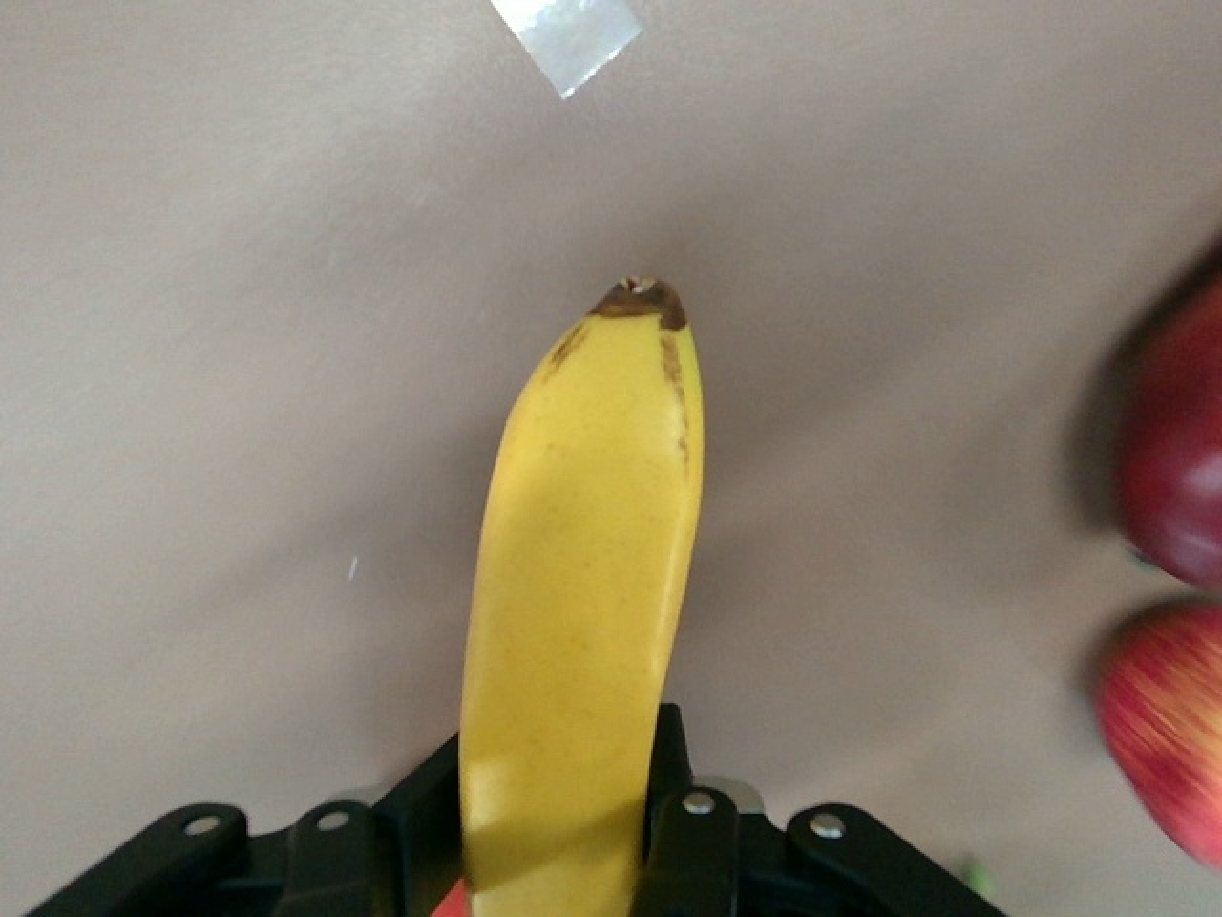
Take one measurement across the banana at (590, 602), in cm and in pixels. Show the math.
True size: about 3.2 cm
Endpoints: (476, 583), (676, 617)
Size in pixels = sqrt((676 - 476)^2 + (617 - 583)^2) = 203 px
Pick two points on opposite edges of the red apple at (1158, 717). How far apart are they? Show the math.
True size: about 6.5 cm
Endpoints: (1158, 612), (1158, 824)
Size in pixels = 824 - 612 = 212 px
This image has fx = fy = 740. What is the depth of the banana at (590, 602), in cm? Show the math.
Depth = focal length * true size / size in pixels = 740 * 3.2 / 203 = 11.7 cm
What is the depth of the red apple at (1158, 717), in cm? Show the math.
Depth = focal length * true size / size in pixels = 740 * 6.5 / 212 = 22.7 cm
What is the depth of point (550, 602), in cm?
11.5
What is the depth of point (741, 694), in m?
0.258
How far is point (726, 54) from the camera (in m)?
0.171
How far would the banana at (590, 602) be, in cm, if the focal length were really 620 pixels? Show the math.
Depth = focal length * true size / size in pixels = 620 * 3.2 / 203 = 9.8 cm
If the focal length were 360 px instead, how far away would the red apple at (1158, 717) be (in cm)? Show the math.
Depth = focal length * true size / size in pixels = 360 * 6.5 / 212 = 11.0 cm
